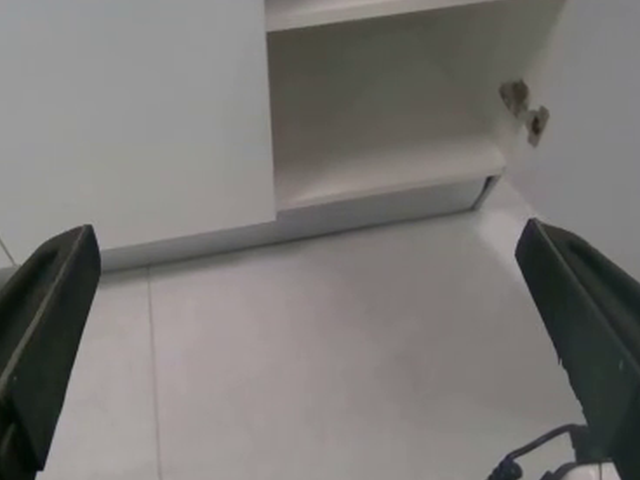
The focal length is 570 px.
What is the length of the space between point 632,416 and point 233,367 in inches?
28.66

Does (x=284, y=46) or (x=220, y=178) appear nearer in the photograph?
(x=220, y=178)

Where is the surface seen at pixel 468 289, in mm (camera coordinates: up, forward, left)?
(-77, 897, -224)

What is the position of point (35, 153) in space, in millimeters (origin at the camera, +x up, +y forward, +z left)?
(100, 640, 331)

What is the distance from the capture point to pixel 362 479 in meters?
0.69

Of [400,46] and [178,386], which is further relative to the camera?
[400,46]

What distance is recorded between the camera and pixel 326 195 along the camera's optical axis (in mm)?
839

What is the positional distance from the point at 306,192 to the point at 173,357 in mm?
305

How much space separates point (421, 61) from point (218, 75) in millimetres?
549

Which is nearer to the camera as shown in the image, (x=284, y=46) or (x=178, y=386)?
(x=178, y=386)

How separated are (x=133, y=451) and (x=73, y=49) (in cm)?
48.1

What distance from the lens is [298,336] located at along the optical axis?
82.1 centimetres

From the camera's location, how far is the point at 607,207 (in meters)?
0.74

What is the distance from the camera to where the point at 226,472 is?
68.8 centimetres

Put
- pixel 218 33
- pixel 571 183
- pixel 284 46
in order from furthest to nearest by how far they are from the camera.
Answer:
pixel 284 46 → pixel 571 183 → pixel 218 33

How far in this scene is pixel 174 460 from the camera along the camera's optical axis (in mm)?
694

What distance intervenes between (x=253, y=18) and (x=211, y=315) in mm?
426

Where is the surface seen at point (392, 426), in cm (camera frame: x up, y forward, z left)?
(-24.3, 74.1, -9.1)

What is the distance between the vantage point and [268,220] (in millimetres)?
825

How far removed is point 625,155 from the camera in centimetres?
69.0

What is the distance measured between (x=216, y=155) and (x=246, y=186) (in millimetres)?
70

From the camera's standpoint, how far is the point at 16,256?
0.74 metres

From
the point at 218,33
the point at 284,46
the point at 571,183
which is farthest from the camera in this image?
the point at 284,46
